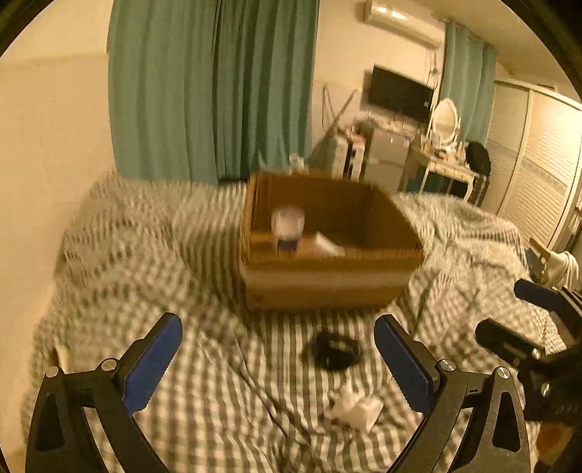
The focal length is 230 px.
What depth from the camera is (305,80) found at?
1.869 meters

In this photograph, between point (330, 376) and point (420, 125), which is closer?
point (330, 376)

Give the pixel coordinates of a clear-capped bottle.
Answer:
(287,226)

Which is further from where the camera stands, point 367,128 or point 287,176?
point 367,128

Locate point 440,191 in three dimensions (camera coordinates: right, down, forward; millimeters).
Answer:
(1839, -569, 2429)

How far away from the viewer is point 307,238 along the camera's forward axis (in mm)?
537

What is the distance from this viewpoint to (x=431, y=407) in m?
0.051

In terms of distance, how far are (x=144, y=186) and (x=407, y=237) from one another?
715 millimetres

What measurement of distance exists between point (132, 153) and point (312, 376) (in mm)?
1128

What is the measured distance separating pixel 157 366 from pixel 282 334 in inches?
11.42

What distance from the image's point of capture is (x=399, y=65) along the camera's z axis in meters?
1.738

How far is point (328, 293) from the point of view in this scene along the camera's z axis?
333mm

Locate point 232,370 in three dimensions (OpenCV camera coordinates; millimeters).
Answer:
(-79, 187, 281)

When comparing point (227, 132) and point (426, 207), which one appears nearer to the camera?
point (426, 207)

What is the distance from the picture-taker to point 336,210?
0.521 meters

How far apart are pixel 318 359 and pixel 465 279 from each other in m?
0.403

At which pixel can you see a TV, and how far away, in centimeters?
(400, 92), 186.6 centimeters

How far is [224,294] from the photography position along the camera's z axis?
1.211 feet

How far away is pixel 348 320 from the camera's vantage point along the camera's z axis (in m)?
0.378

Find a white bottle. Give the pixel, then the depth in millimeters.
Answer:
(330, 246), 437 millimeters

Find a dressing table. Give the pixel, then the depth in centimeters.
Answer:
(444, 166), 189.1 centimeters
